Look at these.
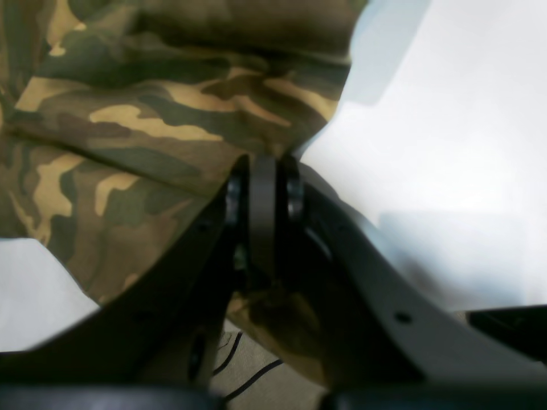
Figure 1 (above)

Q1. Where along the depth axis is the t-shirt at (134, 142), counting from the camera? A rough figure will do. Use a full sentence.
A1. In camera coordinates, the t-shirt at (134, 142) has a depth of 128 mm.

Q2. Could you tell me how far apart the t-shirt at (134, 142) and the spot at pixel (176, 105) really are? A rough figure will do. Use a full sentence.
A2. The segment joining the t-shirt at (134, 142) and the spot at pixel (176, 105) has a length of 24 mm.

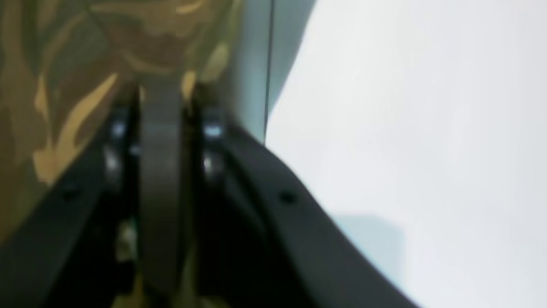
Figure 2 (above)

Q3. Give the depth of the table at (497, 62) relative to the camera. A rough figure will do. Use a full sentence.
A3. Looking through the camera, the table at (497, 62) is about 182 mm away.

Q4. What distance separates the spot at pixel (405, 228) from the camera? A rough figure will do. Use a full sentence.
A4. In this image, the depth of the spot at pixel (405, 228) is roughly 187 mm.

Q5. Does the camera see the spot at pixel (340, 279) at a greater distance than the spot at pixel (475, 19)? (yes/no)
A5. No

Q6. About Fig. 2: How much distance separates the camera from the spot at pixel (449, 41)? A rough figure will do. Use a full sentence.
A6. In camera coordinates, the spot at pixel (449, 41) has a depth of 183 mm.

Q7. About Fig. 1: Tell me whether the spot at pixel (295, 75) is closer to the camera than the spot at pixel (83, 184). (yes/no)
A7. Yes

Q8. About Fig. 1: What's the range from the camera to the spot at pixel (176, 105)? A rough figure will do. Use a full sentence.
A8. The estimated depth of the spot at pixel (176, 105) from the camera is 121 mm.

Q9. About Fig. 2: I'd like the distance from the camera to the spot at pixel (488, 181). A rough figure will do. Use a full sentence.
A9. From the lens, the spot at pixel (488, 181) is about 184 mm away.

